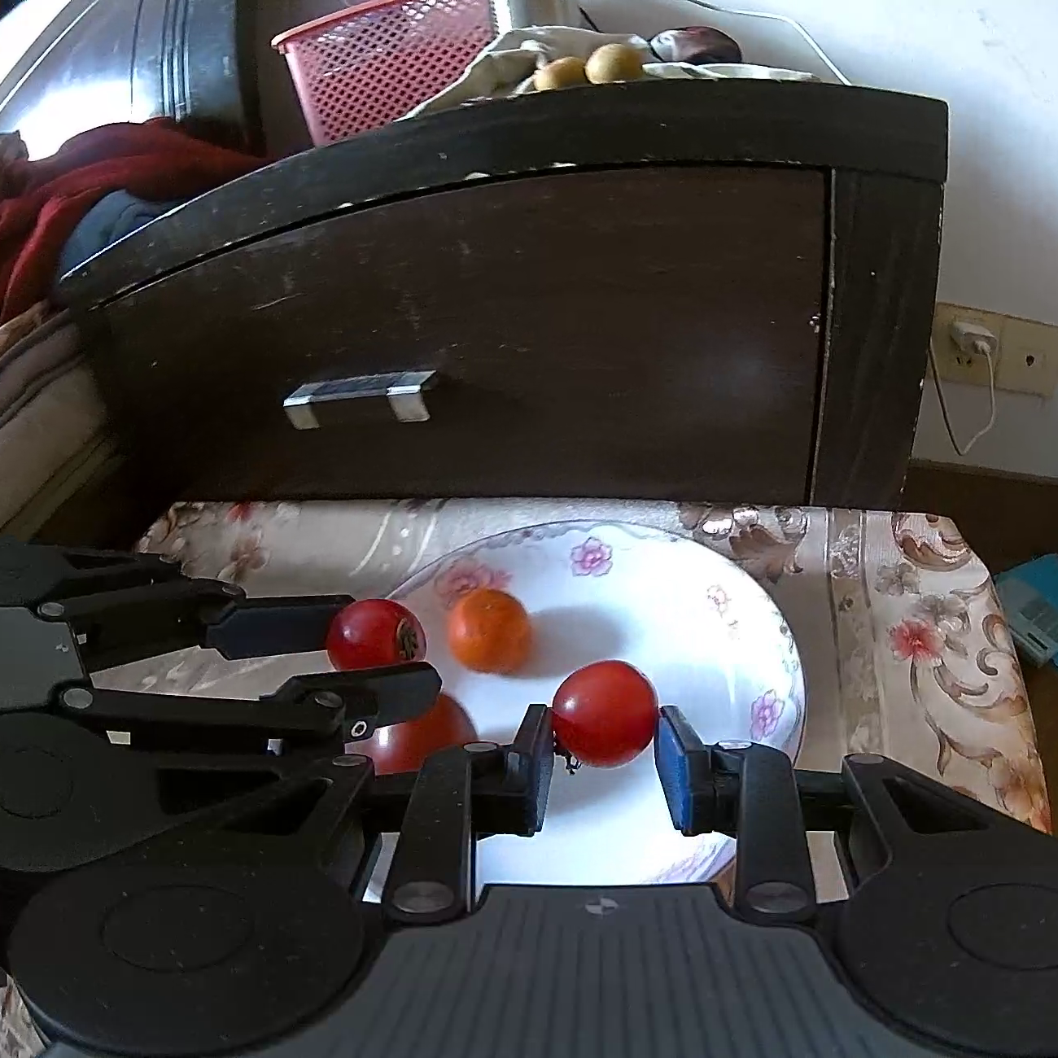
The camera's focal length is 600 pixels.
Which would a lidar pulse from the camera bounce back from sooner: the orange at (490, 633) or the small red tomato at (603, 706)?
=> the small red tomato
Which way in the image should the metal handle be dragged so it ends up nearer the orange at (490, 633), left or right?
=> right
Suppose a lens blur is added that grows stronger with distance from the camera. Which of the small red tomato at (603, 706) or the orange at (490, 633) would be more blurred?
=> the orange
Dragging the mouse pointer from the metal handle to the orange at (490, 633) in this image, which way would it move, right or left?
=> right
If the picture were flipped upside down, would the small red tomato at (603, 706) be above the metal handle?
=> yes
